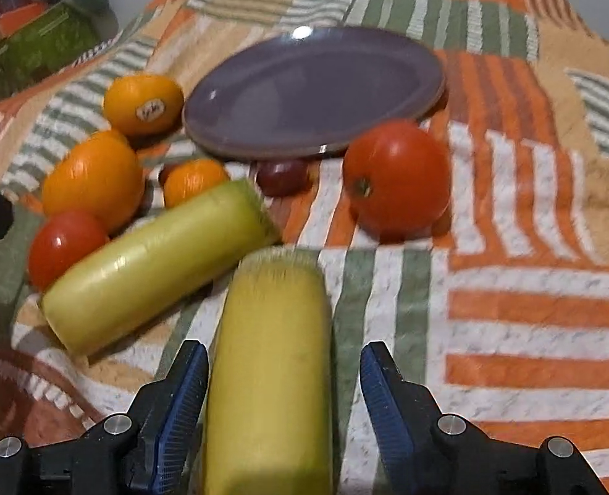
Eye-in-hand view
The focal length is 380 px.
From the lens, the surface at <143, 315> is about 0.148 meters away.
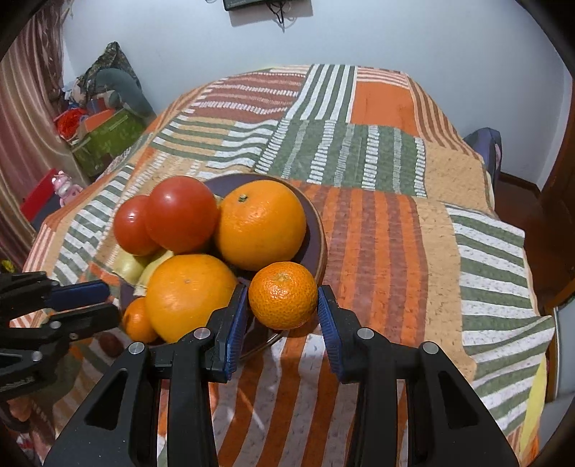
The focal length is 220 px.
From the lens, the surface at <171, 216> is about 0.115 meters away.
